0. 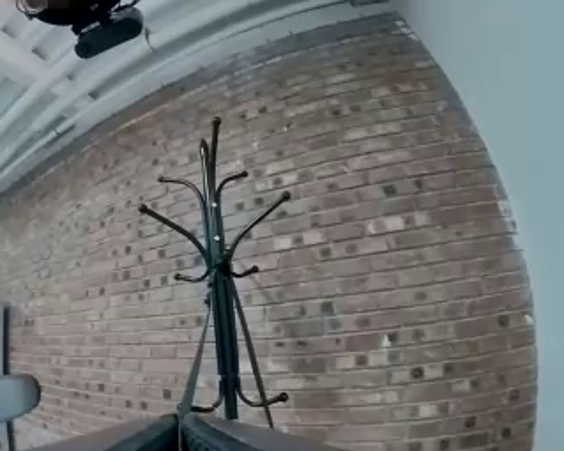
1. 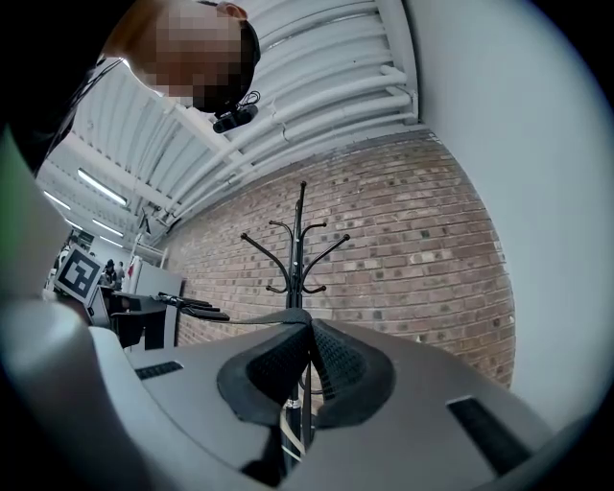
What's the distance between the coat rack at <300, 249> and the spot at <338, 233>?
362 mm
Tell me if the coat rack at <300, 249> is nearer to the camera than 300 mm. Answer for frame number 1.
no
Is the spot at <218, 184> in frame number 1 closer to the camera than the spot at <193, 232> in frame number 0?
no
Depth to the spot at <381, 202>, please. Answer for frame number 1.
752 mm
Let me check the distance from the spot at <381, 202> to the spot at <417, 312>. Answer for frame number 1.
591 mm
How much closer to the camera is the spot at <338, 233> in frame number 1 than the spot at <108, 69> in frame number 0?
296 mm
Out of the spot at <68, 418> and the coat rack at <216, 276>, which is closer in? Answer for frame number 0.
the coat rack at <216, 276>
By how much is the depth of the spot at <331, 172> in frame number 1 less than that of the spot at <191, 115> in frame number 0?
233 mm
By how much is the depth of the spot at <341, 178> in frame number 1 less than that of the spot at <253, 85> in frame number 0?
284 mm
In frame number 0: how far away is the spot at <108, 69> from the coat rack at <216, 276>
1241 mm
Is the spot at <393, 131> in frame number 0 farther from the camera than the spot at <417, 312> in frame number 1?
yes
